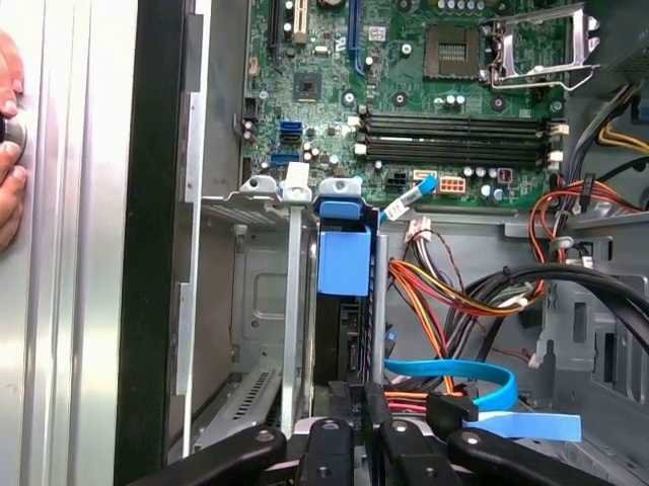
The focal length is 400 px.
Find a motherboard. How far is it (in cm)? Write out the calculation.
Position in the image: (377, 91)
Opposite edges: (244, 105), (563, 105)
Apparent size = 563 − 244 = 319 px
True size ≈ 24.2 cm
Depth = focal length × true size / apparent size = 400 × 24.2 / 319 = 30.3 cm
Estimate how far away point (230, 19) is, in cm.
27.3
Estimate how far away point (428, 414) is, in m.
0.131
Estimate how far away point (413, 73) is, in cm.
30.7
